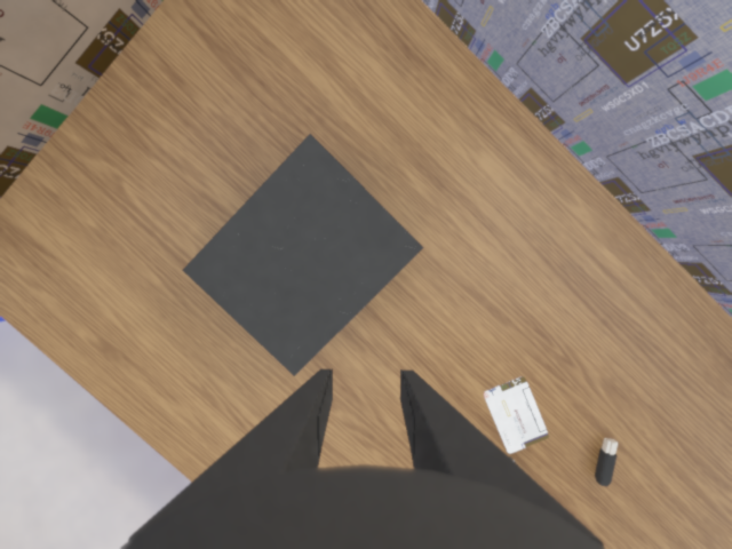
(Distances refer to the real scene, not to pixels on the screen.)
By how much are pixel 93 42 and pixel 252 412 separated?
44.1 centimetres

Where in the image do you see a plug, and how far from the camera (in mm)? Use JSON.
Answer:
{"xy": [606, 462], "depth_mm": 375}

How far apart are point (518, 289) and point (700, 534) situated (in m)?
0.394

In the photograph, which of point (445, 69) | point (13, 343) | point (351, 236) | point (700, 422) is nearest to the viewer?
point (351, 236)

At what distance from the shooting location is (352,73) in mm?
352

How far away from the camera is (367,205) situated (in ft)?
0.972

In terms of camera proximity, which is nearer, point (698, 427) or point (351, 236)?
point (351, 236)

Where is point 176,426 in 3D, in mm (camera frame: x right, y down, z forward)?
(-237, 189, 390)

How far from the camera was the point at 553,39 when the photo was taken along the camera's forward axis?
0.548 metres

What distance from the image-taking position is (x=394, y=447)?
15.34 inches

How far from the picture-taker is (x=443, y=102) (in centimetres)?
35.4

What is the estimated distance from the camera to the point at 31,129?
13.41 inches

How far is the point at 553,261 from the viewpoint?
0.368 meters

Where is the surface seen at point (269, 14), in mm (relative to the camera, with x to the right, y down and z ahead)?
(-108, -290, 348)

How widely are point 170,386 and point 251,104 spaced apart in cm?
35.1

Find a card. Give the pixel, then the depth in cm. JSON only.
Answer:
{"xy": [516, 414], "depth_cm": 38.3}

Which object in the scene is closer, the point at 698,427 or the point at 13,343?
the point at 698,427

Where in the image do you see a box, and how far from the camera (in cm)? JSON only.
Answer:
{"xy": [302, 256], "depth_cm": 30.1}

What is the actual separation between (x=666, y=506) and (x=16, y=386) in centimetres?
93.4

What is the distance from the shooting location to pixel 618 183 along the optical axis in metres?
0.697
